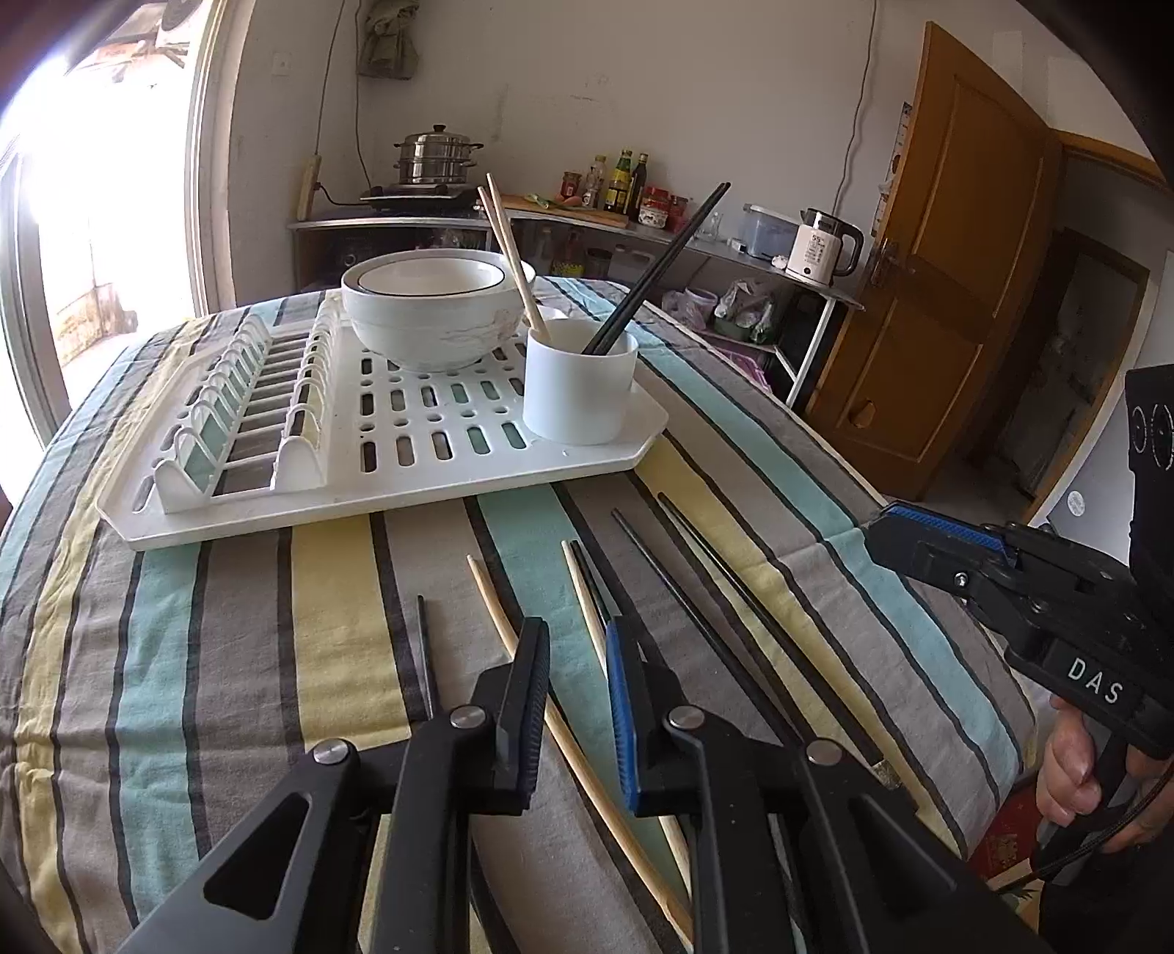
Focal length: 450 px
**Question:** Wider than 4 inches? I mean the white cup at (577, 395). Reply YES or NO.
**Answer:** NO

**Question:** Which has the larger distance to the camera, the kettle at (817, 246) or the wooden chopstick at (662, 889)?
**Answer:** kettle

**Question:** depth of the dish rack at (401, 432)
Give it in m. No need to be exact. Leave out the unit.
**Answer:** 0.27

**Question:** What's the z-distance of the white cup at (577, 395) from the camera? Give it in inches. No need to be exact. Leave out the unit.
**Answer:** 10

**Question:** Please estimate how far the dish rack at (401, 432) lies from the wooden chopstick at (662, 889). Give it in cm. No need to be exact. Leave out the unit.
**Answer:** 28

